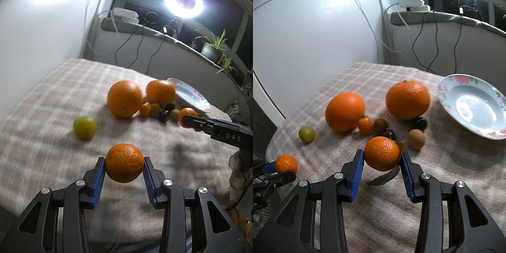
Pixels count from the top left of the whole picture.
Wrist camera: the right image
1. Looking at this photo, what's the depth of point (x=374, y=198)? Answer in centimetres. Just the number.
13.1
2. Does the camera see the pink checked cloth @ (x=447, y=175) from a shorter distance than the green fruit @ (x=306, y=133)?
Yes.
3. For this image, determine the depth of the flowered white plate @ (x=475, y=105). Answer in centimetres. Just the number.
18.7
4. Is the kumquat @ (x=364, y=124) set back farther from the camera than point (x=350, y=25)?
No.
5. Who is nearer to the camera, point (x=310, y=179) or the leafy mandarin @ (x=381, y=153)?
leafy mandarin @ (x=381, y=153)
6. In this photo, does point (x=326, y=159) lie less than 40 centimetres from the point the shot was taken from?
Yes.
